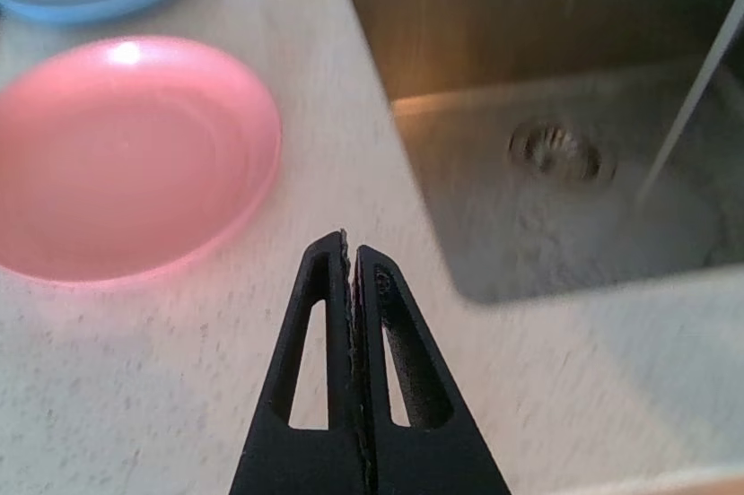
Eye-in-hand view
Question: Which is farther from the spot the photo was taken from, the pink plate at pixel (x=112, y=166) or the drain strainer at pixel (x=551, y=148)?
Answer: drain strainer

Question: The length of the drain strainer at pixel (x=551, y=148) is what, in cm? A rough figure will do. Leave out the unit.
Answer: 11

